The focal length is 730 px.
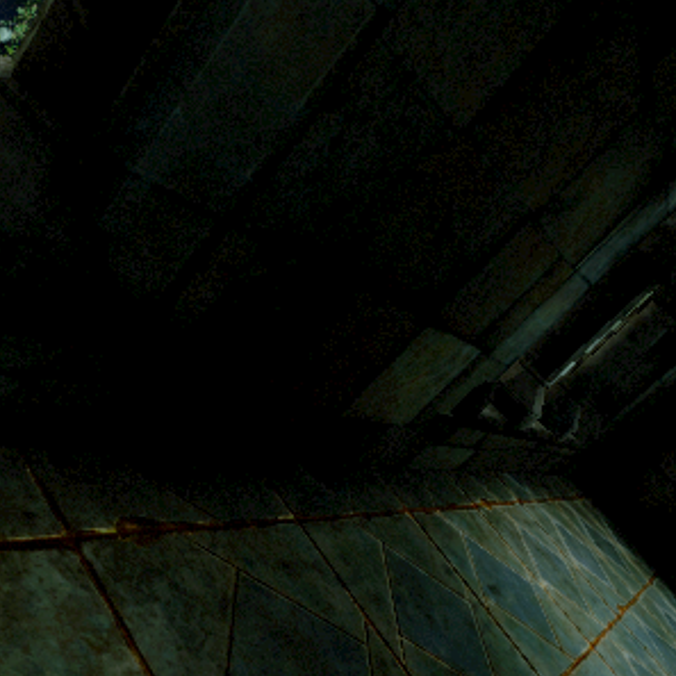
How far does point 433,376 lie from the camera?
8.82 ft

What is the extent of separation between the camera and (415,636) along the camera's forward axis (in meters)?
2.09

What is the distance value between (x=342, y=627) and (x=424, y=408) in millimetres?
1186

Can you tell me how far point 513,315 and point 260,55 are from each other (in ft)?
5.62

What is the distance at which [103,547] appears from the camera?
144cm

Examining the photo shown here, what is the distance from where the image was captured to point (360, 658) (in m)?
1.78

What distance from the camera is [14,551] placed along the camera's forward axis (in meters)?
1.26

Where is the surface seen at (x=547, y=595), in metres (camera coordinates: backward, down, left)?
(-3.35, 1.25, -1.01)

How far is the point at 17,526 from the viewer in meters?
1.32

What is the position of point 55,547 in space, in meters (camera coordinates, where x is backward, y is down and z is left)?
(-1.35, 0.41, 0.55)

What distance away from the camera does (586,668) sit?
9.69ft

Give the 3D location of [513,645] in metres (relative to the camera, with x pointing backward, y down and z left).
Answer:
(-2.58, 1.16, -0.66)

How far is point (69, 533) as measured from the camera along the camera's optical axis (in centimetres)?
140

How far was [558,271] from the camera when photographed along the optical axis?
106 inches
